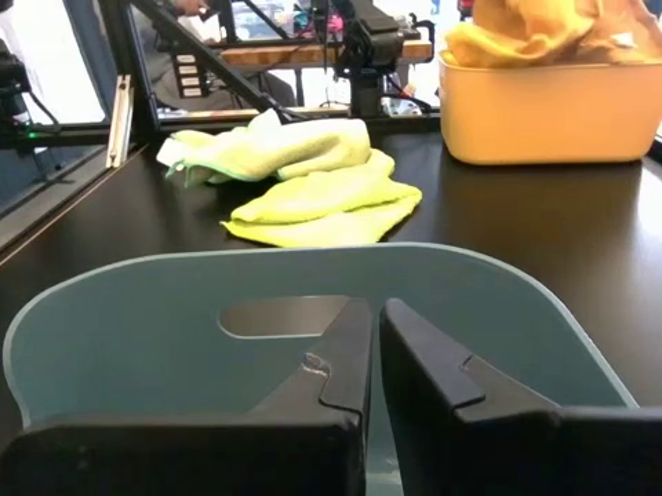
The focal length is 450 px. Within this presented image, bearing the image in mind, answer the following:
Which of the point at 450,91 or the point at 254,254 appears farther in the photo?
the point at 450,91

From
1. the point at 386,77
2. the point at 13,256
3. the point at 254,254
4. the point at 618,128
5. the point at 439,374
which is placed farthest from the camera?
the point at 386,77

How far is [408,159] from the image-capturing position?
60.5cm

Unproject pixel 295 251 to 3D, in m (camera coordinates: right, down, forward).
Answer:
(-0.015, 0.001, 0.189)

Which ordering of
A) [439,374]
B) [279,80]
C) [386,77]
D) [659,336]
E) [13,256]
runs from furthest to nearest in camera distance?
[279,80] → [386,77] → [13,256] → [659,336] → [439,374]

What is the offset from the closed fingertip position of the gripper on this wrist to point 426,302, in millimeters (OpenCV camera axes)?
(30, 6, 89)

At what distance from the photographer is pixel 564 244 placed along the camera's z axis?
15.50 inches

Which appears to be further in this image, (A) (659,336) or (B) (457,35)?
(B) (457,35)

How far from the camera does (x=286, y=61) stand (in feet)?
5.99

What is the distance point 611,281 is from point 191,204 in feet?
1.40

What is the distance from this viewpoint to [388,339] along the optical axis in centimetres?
9.2

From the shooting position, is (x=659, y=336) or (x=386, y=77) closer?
(x=659, y=336)

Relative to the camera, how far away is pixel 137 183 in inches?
23.26

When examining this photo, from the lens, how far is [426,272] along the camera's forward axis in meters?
0.20

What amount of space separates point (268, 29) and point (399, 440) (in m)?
2.16

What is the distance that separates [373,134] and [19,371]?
2.073 feet

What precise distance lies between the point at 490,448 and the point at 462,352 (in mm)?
27

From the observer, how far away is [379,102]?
2.347 ft

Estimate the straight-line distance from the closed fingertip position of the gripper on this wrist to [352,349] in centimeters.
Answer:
3.4

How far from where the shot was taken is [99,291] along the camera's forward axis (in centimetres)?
17.7

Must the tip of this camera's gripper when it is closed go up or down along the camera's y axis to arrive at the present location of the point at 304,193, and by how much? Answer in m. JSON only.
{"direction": "up", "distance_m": 0.076}

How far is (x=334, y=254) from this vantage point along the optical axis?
191mm

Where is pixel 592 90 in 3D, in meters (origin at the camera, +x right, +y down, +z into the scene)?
(0.287, -0.173, 0.480)

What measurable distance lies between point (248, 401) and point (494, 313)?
118 mm

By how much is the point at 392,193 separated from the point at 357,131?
3.93 inches

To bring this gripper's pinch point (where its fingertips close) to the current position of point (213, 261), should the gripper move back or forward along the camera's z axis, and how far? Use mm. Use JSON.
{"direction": "forward", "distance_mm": 77}

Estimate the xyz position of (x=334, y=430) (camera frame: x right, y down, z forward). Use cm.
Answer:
(0.0, 1.4, 3.4)
